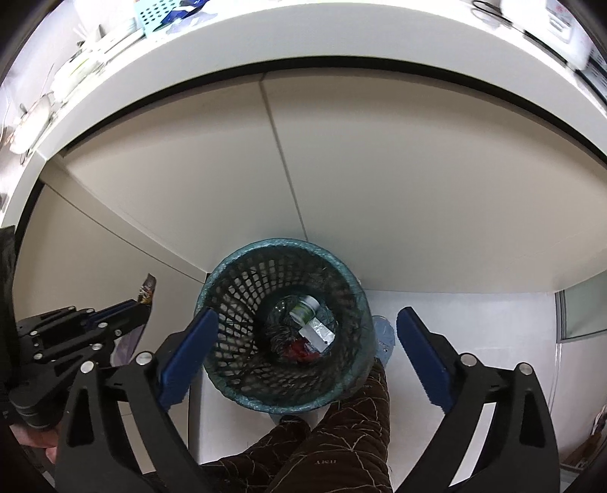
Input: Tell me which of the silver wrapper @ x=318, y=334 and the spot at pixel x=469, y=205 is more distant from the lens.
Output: silver wrapper @ x=318, y=334
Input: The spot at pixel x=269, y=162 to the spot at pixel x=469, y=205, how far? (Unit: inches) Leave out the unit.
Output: 9.8
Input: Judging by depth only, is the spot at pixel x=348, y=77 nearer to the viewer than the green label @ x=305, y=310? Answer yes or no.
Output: yes
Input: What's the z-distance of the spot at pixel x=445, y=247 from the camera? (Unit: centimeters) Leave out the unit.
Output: 36.6
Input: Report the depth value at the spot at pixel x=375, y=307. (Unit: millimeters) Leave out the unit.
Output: 796
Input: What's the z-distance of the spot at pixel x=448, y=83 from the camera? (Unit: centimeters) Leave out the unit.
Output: 11.9
